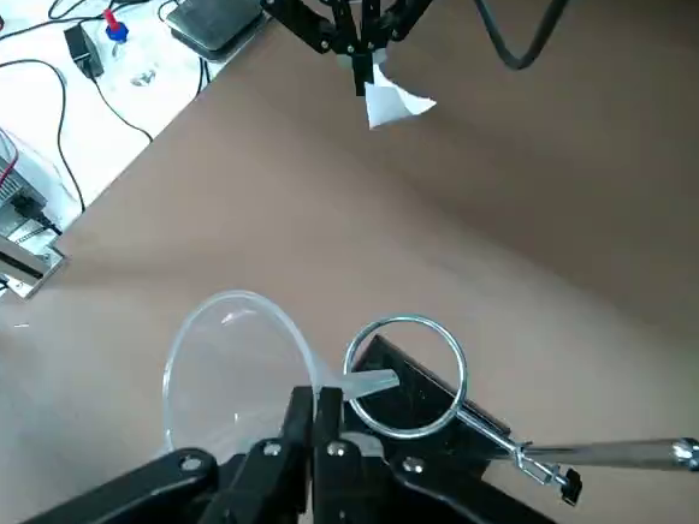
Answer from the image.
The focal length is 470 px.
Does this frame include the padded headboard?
nope
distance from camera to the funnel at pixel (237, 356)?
21.9 cm
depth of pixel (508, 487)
56.8 cm
